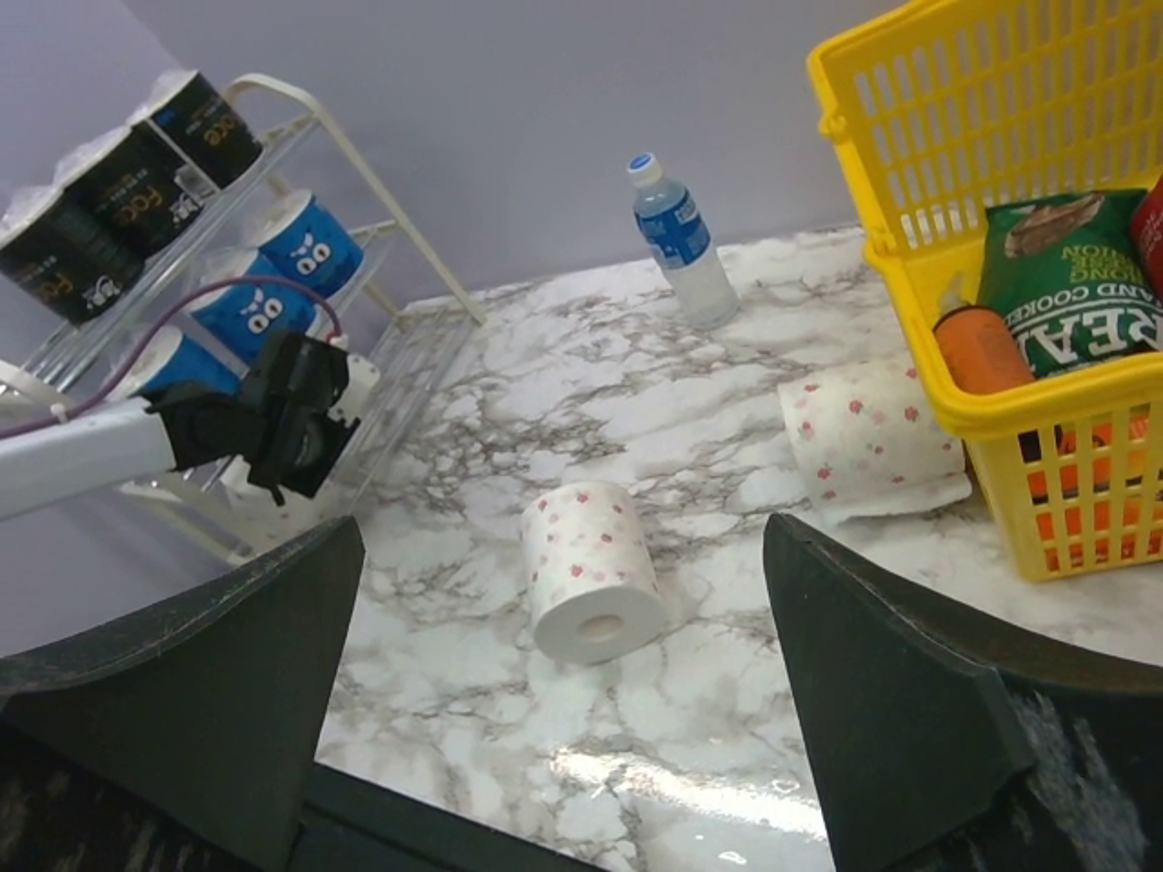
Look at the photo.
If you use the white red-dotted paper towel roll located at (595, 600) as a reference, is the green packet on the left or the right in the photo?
Right.
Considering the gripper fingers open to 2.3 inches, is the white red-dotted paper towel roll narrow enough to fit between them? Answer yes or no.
No.
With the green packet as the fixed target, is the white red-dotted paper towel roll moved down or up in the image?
Up.
